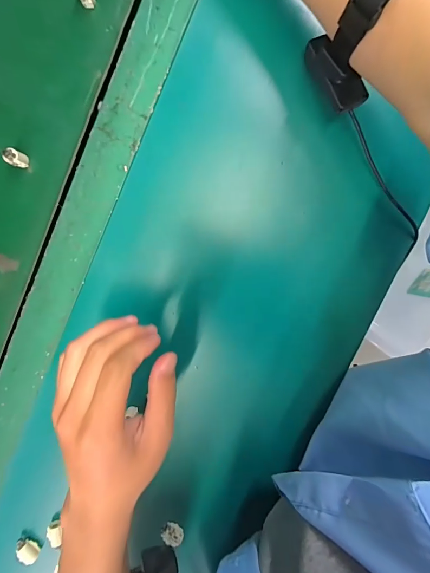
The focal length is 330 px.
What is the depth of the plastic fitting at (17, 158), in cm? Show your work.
Edge pixels: (2, 152), (29, 165)
Actual size ≈ 3.1 cm
Size in the image = √((29 − 2)² + (165 − 152)²) = 30 px
Depth = focal length × actual size ÷ size in the image = 330 × 3.1 ÷ 30 = 34.1 cm
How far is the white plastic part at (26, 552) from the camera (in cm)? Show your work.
Edge pixels: (27, 537), (27, 566)
Actual size ≈ 3.2 cm
Size in the image = 566 − 537 = 29 px
Depth = focal length × actual size ÷ size in the image = 330 × 3.2 ÷ 29 = 36.4 cm
